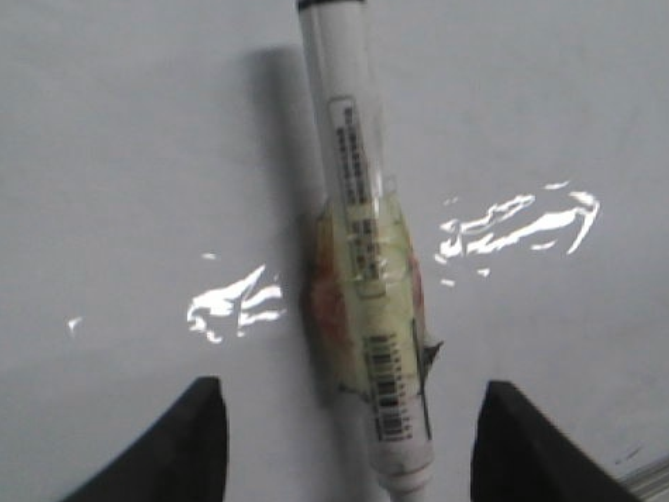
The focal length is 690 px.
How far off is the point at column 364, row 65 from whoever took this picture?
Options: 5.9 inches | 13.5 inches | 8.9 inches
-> 5.9 inches
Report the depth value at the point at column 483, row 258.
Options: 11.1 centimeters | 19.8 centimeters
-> 19.8 centimeters
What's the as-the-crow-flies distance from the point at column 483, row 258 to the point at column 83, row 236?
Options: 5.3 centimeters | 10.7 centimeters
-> 10.7 centimeters
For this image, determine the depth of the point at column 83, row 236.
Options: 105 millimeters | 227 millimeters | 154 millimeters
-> 154 millimeters
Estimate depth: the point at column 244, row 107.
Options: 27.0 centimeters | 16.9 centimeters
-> 16.9 centimeters
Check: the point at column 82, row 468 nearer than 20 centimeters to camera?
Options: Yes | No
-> Yes
